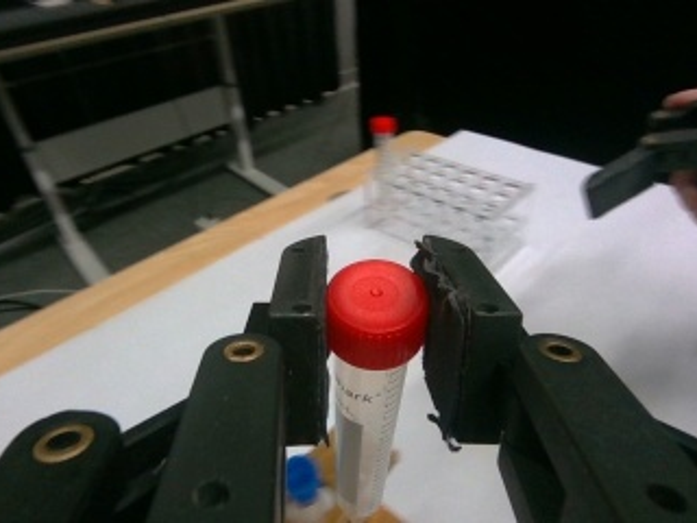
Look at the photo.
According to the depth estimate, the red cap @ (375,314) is 0.1 metres from the camera.
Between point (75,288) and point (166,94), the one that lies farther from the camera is point (166,94).
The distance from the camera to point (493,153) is 0.7 metres.
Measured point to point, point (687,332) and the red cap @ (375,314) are 0.4 metres apart.
